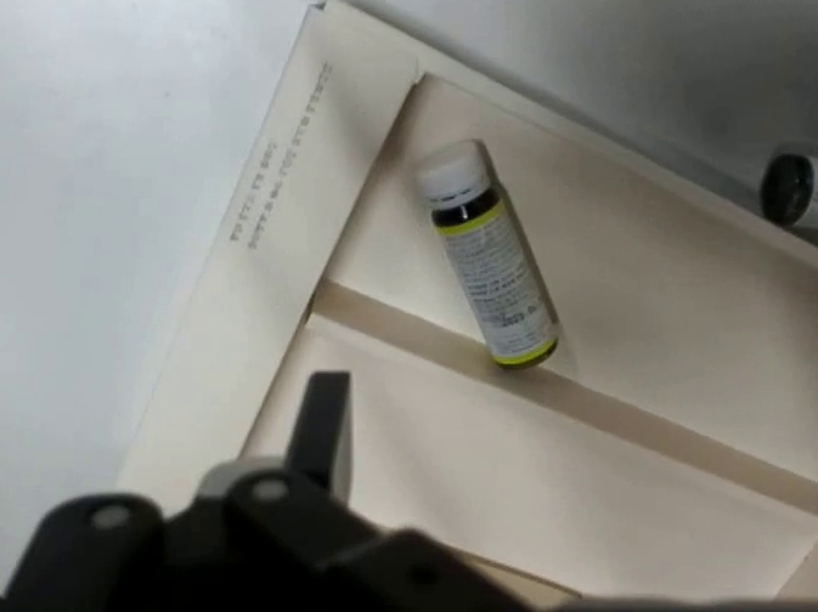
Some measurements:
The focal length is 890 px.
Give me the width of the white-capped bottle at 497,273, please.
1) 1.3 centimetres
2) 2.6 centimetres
2) 2.6 centimetres
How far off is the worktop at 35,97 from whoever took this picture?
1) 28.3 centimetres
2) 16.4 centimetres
1) 28.3 centimetres
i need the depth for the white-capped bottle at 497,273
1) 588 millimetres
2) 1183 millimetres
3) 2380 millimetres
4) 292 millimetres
4) 292 millimetres
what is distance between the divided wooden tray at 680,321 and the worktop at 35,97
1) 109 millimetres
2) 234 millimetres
2) 234 millimetres
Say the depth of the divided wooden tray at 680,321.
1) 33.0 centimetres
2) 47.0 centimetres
1) 33.0 centimetres
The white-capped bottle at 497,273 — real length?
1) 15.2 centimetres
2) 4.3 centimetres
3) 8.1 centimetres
3) 8.1 centimetres
